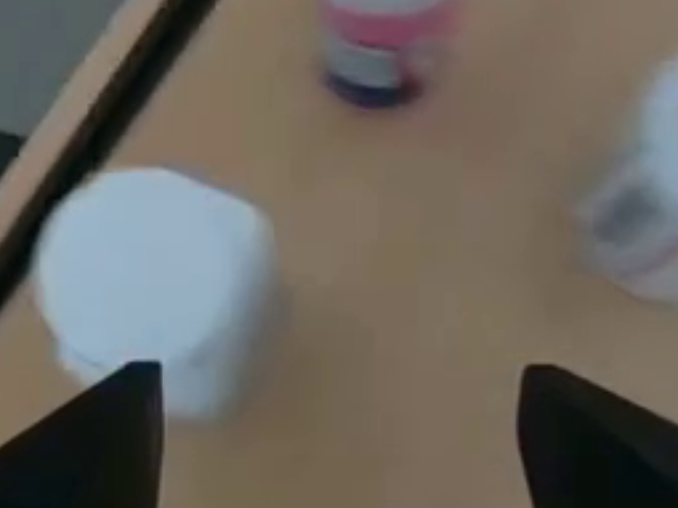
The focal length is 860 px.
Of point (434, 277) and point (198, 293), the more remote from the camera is point (434, 277).
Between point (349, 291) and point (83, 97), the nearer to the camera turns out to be point (349, 291).
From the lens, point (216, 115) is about 25.2cm away.
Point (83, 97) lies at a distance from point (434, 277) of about 13.4cm.
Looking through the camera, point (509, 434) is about 23.2cm away.
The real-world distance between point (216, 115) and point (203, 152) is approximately 1.2cm.
